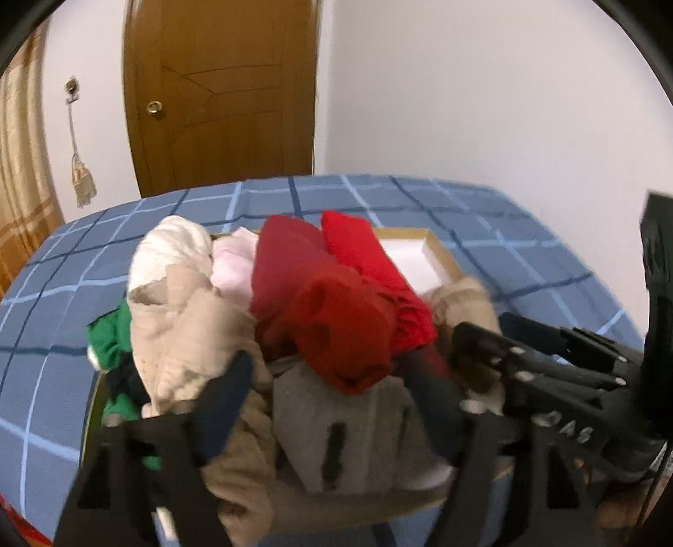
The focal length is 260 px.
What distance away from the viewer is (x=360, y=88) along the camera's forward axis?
929 millimetres

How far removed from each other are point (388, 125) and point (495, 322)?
954 mm

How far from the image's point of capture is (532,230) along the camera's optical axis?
42.5 cm

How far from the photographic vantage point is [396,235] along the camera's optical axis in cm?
29.3

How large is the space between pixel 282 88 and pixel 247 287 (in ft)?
3.976

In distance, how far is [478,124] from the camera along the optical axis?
57.8 cm

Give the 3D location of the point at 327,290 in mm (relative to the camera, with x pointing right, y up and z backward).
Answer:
(-4, -8, -119)

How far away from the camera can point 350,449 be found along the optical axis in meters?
0.105

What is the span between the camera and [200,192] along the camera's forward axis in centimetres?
42.8

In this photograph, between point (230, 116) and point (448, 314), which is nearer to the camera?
point (448, 314)

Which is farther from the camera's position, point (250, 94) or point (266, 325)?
point (250, 94)

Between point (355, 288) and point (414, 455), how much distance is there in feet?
0.296

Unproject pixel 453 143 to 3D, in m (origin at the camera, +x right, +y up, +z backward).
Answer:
(0.365, 0.408, -0.682)

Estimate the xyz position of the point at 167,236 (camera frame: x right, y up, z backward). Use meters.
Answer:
(-0.140, 0.032, -0.183)

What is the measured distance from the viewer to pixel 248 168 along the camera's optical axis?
1.157 m

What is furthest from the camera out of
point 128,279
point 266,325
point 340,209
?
point 340,209

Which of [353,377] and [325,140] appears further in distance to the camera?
[325,140]

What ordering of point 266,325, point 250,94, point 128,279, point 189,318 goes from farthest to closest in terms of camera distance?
point 250,94, point 128,279, point 266,325, point 189,318

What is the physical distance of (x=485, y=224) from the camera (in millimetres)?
402

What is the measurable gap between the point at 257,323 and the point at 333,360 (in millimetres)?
65

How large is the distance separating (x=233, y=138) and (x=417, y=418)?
4.142ft

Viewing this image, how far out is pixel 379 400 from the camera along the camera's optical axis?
0.116 metres

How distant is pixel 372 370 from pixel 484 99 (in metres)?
0.784
